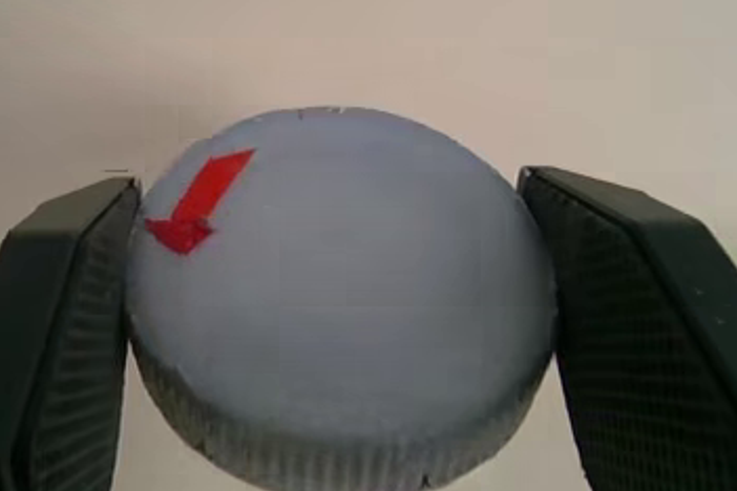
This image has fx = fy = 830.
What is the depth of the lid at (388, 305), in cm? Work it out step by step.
True span ≈ 4.5 cm
Endpoints: (127, 305), (557, 305)
Span in pixels = 557 - 127 = 430 px
Depth = focal length · true span / span in pixels = 830 · 4.5 / 430 = 8.7 cm
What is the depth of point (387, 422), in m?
0.073
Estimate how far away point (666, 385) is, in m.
0.066
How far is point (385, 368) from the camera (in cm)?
7.6
